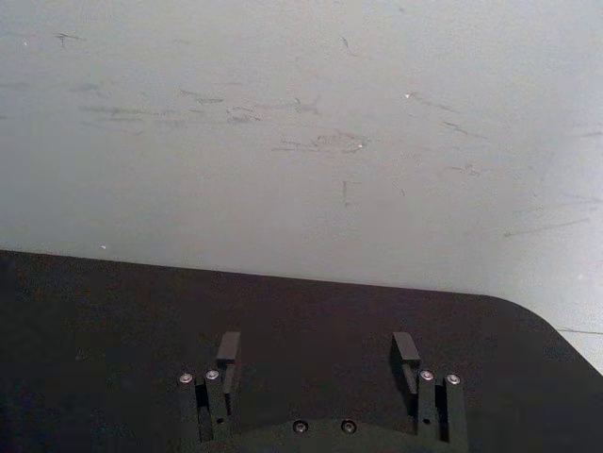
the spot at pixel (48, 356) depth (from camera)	285 millimetres
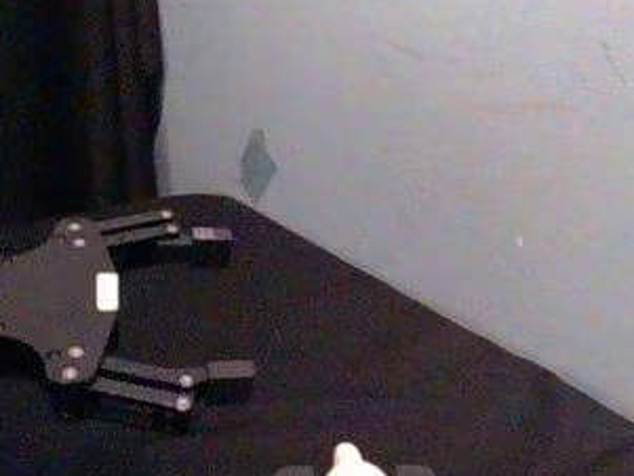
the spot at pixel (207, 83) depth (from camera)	850 millimetres
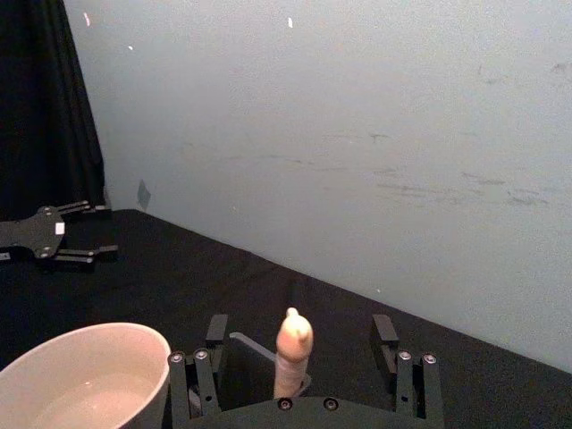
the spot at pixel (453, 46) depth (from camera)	343 millimetres
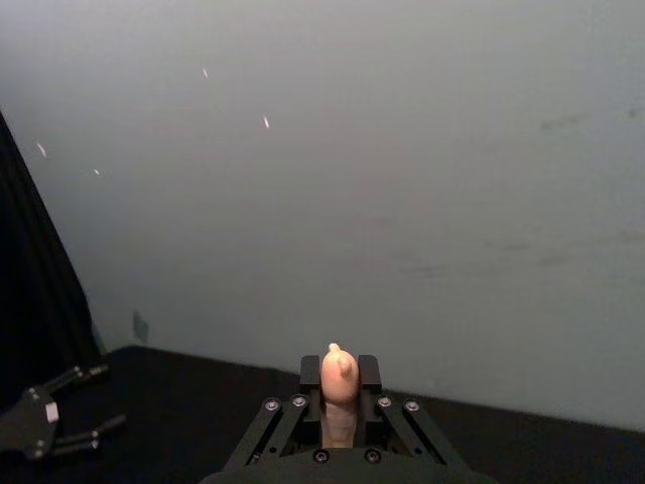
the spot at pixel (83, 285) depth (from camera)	920 millimetres
